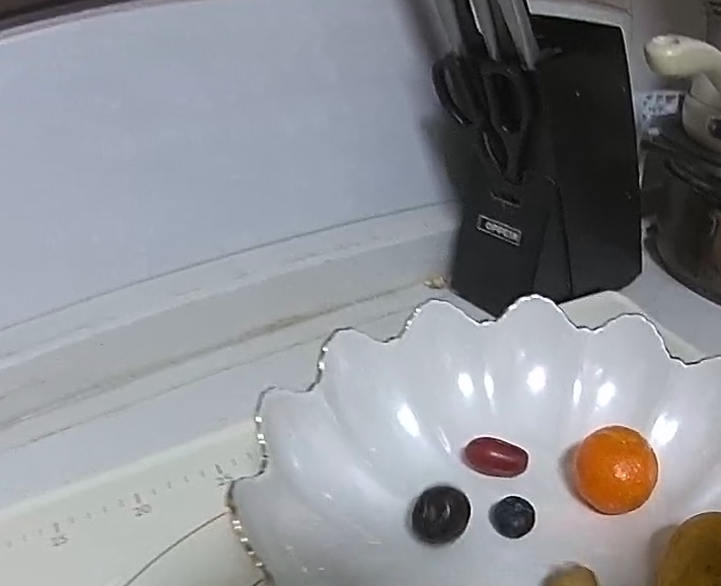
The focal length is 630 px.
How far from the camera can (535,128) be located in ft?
1.320

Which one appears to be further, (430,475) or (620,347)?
(620,347)

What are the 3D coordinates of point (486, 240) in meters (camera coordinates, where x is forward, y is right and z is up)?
(0.479, 0.097, 0.043)

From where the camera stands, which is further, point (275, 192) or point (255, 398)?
point (275, 192)

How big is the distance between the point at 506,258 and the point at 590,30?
18.7 centimetres

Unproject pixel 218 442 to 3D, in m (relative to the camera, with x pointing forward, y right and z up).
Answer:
(0.354, -0.084, -0.088)

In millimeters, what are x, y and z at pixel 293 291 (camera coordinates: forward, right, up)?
(470, -50, 1)

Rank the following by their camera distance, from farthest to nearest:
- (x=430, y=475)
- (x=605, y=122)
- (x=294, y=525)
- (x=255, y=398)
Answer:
(x=605, y=122), (x=255, y=398), (x=430, y=475), (x=294, y=525)

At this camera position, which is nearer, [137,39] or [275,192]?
[137,39]

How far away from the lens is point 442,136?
0.511 metres

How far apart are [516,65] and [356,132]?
13.5 cm

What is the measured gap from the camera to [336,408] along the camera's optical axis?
12.10 inches

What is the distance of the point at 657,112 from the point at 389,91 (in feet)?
0.924

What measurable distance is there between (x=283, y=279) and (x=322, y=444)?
0.631 ft

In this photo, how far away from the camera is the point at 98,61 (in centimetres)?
34.3

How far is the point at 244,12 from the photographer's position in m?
0.383

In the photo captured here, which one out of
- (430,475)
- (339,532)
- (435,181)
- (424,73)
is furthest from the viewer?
(435,181)

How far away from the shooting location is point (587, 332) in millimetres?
350

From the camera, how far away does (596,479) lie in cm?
28.5

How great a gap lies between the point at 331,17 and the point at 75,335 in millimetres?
284

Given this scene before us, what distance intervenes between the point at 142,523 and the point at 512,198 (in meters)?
0.334

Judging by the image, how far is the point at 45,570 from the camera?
0.265 m

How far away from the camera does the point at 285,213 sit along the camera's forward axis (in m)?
0.459
